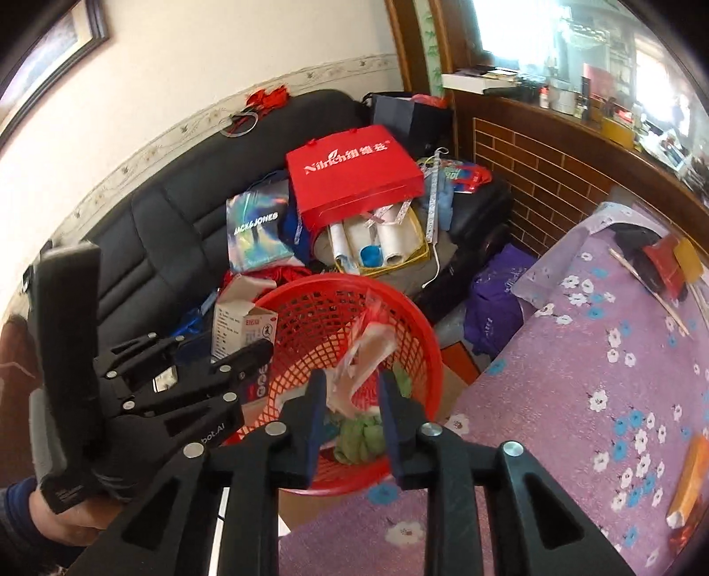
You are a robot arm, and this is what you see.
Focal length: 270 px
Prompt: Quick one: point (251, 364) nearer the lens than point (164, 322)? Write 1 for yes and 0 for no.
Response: 1

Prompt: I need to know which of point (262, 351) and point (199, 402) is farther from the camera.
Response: Point (262, 351).

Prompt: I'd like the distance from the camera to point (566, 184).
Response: 22.9 in.

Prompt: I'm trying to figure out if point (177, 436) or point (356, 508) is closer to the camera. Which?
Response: Point (177, 436).

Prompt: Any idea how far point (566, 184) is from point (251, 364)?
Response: 37.0 in.

